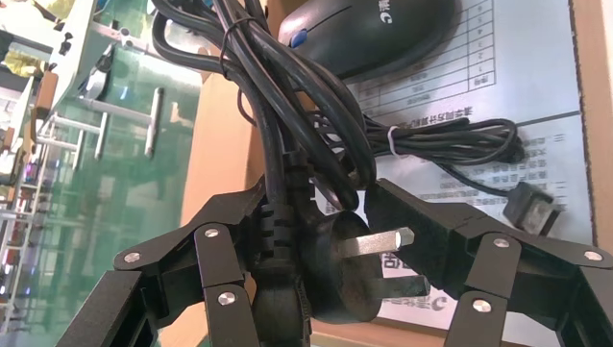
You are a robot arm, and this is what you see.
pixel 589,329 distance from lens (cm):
8.7
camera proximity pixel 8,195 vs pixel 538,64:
pixel 538,64
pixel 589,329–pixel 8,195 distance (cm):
471.0
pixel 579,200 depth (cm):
16.6
